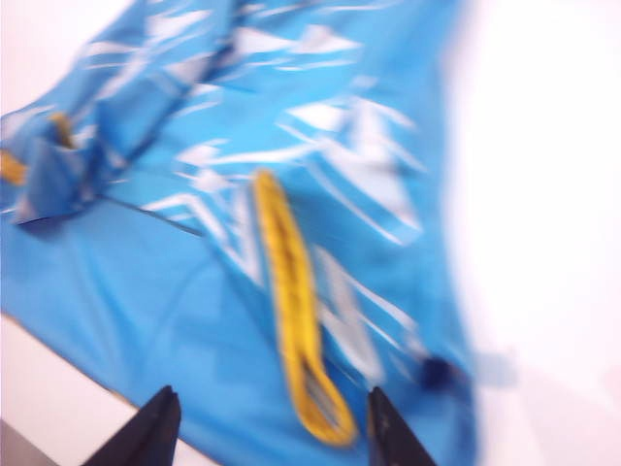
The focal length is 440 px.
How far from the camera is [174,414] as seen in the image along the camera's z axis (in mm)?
102

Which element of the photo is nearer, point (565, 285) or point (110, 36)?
point (565, 285)

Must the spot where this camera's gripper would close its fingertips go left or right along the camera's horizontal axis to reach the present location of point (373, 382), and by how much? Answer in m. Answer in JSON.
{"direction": "right", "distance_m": 0.040}

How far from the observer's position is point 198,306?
29.4 centimetres

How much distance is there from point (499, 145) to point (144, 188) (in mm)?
247

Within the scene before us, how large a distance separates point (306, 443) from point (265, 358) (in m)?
0.052

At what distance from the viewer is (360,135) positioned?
272mm

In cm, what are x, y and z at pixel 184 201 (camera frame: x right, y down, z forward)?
(-9.3, -2.2, 31.5)

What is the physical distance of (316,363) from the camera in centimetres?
25.0

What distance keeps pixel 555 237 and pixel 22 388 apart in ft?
1.257

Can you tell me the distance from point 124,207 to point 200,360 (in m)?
0.134

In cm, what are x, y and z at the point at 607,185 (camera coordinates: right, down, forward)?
(14.4, -2.3, 21.8)

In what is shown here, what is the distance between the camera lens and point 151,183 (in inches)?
13.01

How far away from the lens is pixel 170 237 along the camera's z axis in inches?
12.37

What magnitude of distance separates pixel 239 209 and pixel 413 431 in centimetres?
23.1

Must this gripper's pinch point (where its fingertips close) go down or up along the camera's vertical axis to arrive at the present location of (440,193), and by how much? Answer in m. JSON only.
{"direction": "up", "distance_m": 0.058}

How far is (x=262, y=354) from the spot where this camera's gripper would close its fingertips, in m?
0.180

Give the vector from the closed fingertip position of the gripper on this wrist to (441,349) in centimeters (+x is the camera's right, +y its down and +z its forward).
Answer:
(7.5, 2.4, 13.5)

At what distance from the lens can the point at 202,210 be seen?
1.009ft

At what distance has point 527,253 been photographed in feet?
0.740

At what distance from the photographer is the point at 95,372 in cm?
31.5

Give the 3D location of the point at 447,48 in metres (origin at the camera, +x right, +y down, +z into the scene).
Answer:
(0.078, -0.109, 0.263)

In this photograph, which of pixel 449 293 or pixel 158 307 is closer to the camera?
pixel 449 293

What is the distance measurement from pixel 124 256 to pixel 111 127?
0.354 ft
